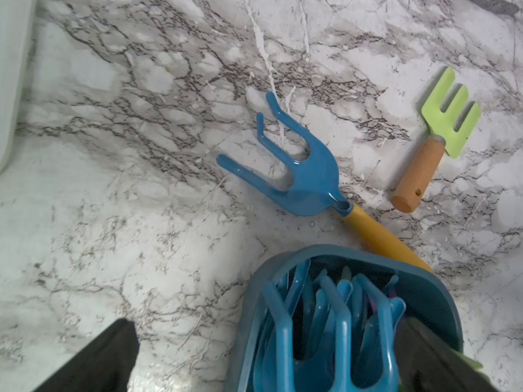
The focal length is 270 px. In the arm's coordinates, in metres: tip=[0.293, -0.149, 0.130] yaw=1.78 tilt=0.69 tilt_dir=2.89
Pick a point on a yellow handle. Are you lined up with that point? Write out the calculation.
Yellow handle: at (387, 246)
Where the gripper would land if lowered straight down: (206, 270)
Gap right in the picture ≈ 0.150 m
Gap up in the picture ≈ 0.014 m
Picture right, in the arm's axes = (cos(yaw), sin(yaw)) = (cos(1.78), sin(1.78)) = (-0.208, 0.978)
Picture up, in the arm's axes = (-sin(yaw), cos(yaw)) = (-0.978, -0.208)
Move = gap right × picture right + gap up × picture up = 0.150 × (-0.208, 0.978) + 0.014 × (-0.978, -0.208) = (-0.045, 0.144) m
New position = tip + move = (0.293, -0.149) + (-0.045, 0.144) = (0.248, -0.005) m
Distance to move = √((-0.045)² + 0.144²) = 0.151 m
Lined up (within 0.02 m)? 0.151 ≥ 0.02, so no
